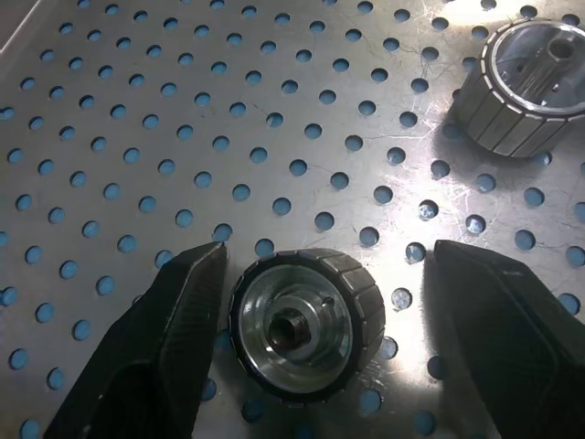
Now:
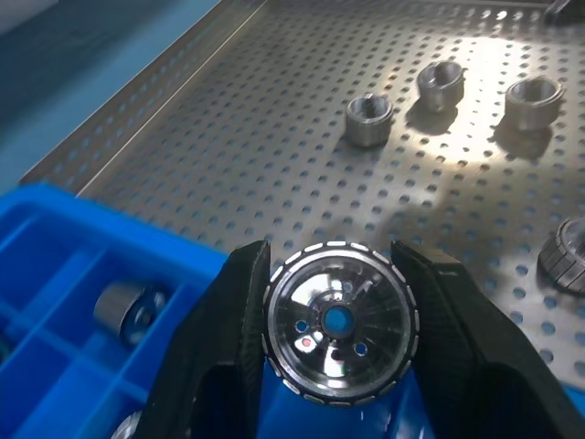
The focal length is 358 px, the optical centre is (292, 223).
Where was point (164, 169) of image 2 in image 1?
[28, 218]
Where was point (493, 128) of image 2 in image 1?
out of view
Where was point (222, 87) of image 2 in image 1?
out of view
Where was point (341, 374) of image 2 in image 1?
moved
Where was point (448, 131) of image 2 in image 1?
out of view
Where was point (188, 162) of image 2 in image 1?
[82, 198]
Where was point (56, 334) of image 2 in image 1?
out of view
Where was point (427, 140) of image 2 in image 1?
out of view
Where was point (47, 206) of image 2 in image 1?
out of view
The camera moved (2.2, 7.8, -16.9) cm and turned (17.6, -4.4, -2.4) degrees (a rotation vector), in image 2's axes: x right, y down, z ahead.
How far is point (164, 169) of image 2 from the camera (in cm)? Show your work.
Same point in image 1: (28, 218)
Lens distortion: small
Corrected for the turn = (28, 218) rotated by (-17.6, 4.4, 2.4) degrees = (57, 318)
Disparity in y = 318 - 169 = 149 px
Pixels from centre = 318 - 223 = 95 px
Depth = (focal length * move down - pixels from centre * move ahead) / disparity = (358 * 7.8 - 95 * (-16.9)) / 149 = (2792.4 - (-1605.5)) / 149 = 4397.9 / 149 = 29.5 cm
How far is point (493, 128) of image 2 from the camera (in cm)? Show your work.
Same point in image 1: out of view, so can't triangulate
Depth by eye: about 27.3 cm
